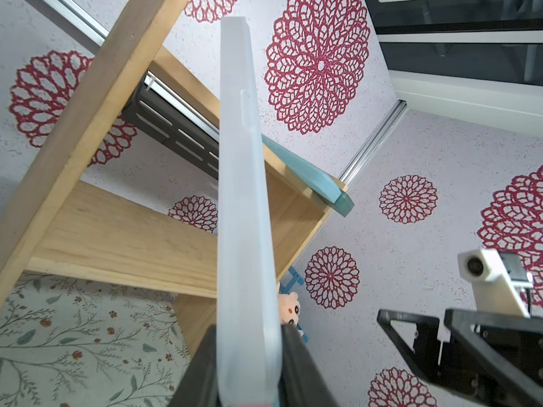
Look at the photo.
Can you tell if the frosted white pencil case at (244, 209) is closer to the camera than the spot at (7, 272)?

yes

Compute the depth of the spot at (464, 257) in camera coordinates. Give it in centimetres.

About 30.5 centimetres from the camera.

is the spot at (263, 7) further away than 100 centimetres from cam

no

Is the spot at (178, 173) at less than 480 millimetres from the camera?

no

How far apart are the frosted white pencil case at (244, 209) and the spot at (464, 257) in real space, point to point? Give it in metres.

Straight line: 0.329 metres.

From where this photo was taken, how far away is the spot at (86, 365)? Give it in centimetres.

About 37.6 centimetres.

